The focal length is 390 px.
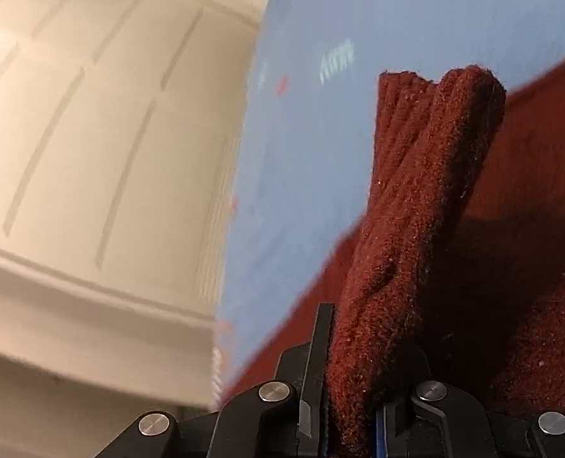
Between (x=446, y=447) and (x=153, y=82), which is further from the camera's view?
(x=153, y=82)

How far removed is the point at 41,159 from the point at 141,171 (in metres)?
0.32

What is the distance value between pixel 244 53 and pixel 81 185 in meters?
0.86

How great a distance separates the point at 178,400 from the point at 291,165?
49.82 inches

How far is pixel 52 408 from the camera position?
160.2cm

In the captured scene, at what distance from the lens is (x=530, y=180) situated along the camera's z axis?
175 mm

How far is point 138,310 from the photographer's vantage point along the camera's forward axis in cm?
97.4

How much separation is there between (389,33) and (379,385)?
1.341ft

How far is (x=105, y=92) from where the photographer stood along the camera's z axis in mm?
1169

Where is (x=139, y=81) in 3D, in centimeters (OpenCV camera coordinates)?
(-51.6, -49.4, 123.8)

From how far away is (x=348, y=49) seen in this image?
0.47 m

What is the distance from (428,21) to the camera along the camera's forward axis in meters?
0.32

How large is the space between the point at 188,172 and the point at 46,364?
1.01 metres

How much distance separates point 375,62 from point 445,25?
4.17 inches

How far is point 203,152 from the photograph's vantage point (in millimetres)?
1221

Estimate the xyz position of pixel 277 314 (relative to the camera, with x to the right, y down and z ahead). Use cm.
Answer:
(-0.7, 9.2, 42.1)

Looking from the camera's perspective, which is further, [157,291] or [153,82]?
[153,82]

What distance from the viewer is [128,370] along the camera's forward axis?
54.38 inches

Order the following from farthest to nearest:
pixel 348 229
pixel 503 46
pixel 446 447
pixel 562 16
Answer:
1. pixel 348 229
2. pixel 503 46
3. pixel 562 16
4. pixel 446 447

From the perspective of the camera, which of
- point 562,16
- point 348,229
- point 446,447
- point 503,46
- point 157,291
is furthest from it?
point 157,291

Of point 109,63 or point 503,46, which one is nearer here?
point 503,46

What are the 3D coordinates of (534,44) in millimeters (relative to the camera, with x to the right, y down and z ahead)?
(163, -124, 201)

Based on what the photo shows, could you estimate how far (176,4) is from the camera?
1471mm
